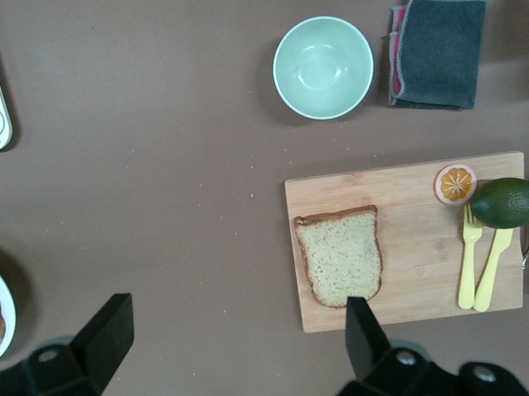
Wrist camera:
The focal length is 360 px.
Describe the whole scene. A camera looks down on a grey-brown surface with a wooden board holding bread, an orange citrus slice, a dark green avocado-like item and yellow cutlery. A mint green bowl and a folded dark cloth lie beyond the board, and white objects are partly visible at the left edge. Two black gripper fingers reach in from the bottom.
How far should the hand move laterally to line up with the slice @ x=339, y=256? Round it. About 12 cm to the right.
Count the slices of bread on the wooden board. There is one slice of bread on the board.
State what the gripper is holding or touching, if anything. Nothing; it's empty.
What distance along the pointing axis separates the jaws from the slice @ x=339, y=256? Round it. I'd say 34 cm.
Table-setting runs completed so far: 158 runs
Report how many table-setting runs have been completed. 158 runs
